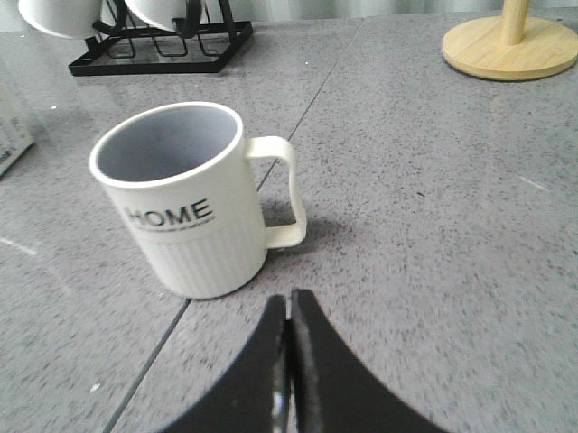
Query: From where this photo was taken, how far away is pixel column 96, row 97?
Result: 21 inches
Query: Estimate depth: pixel column 254, row 150.
Result: 9 inches
Query: Compute the norm of the vector from pixel column 115, row 315 to pixel column 254, row 150.
Result: 6 inches
